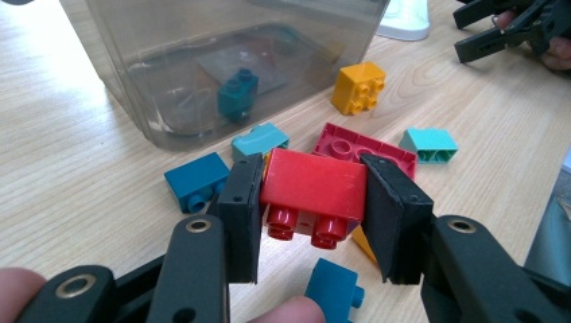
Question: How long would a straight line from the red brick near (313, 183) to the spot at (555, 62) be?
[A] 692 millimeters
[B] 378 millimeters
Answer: B

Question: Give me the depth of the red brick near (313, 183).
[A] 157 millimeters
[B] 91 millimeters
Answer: B

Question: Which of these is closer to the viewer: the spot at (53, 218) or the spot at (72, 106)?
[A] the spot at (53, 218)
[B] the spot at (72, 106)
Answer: A

